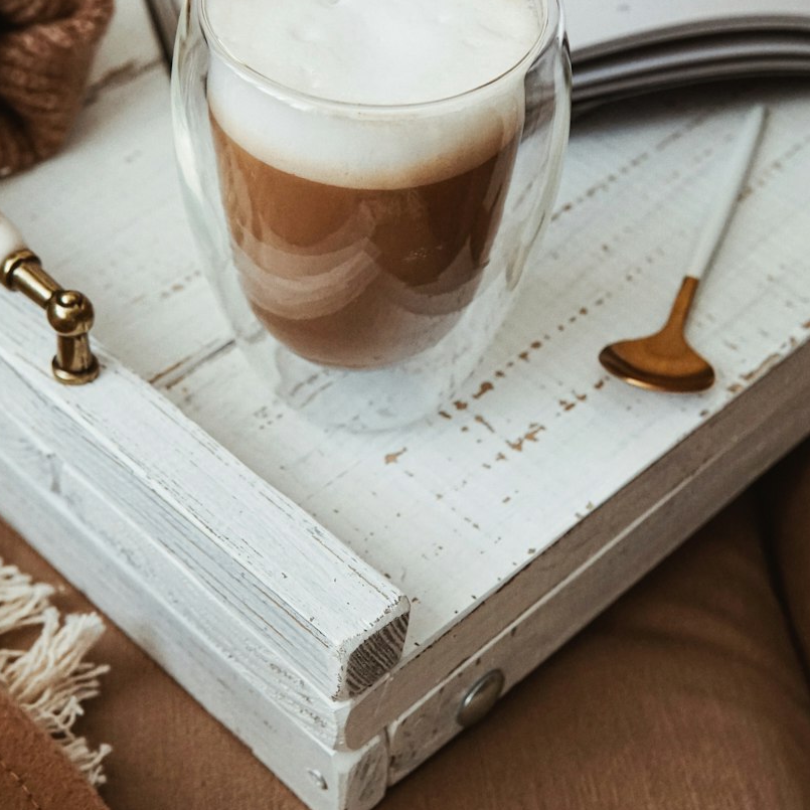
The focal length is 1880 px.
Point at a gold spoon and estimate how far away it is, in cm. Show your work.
Position in the image: (672, 341)
Edge pixels: (648, 386), (763, 109)
Span in the image = √((763 − 648)² + (386 − 109)²) = 300 px
True span ≈ 7.1 cm
Depth = focal length × true span ÷ span in the image = 1880 × 7.1 ÷ 300 = 44.5 cm
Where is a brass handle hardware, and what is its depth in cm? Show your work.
Position in the image: (58, 314)
Edge pixels: (18, 250), (95, 377)
Span in the image = √((95 − 18)² + (377 − 250)²) = 149 px
True span ≈ 3.2 cm
Depth = focal length × true span ÷ span in the image = 1880 × 3.2 ÷ 149 = 40.4 cm
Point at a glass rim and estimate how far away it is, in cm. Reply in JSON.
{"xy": [379, 109], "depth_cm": 36.4}
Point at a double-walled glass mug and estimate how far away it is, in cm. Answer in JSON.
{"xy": [366, 144], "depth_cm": 37.2}
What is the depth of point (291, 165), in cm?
38.2
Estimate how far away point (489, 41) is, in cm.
38.5
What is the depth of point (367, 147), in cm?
37.3
